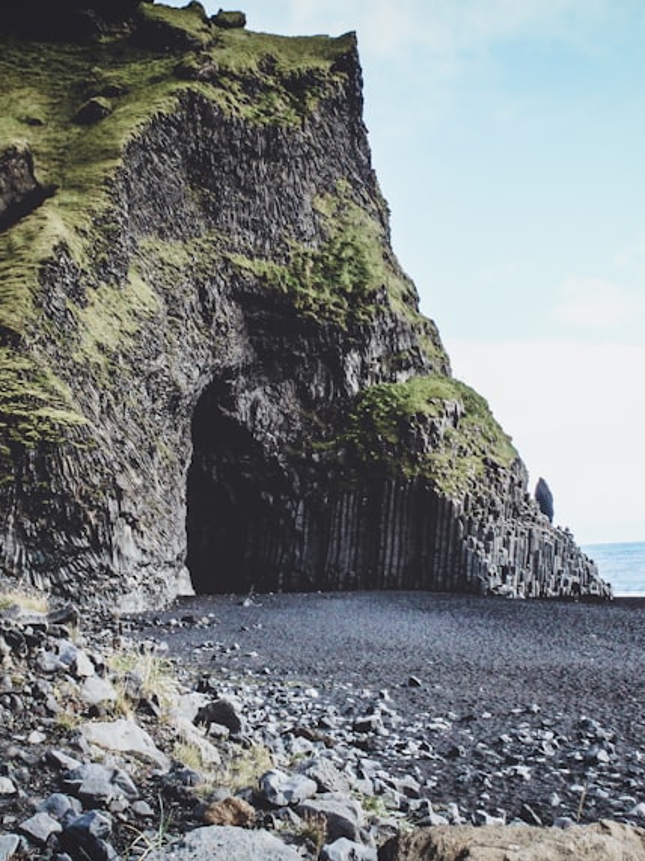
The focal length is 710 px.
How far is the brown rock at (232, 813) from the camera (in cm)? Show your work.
Edge pixels: (203, 811), (256, 813)
Physical size ~ 30.0 cm
Apparent size = sqrt((256 - 203)**2 + (813 - 811)**2) = 53 px
Distance from the camera = focal length * physical size / apparent size = 710 * 30.0 / 53 = 401.9 cm
